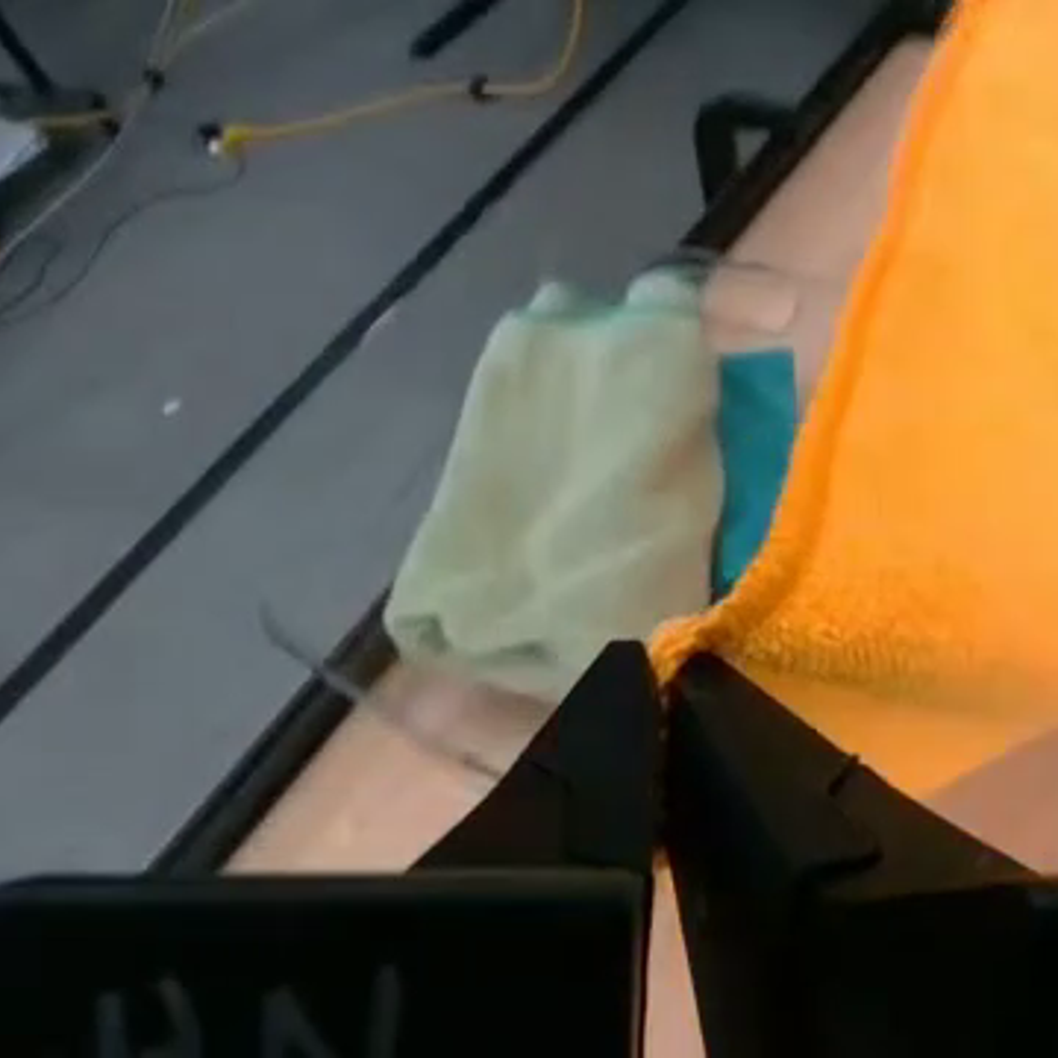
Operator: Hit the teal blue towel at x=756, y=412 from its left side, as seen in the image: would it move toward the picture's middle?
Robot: no
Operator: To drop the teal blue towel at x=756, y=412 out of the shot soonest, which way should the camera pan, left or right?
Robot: left
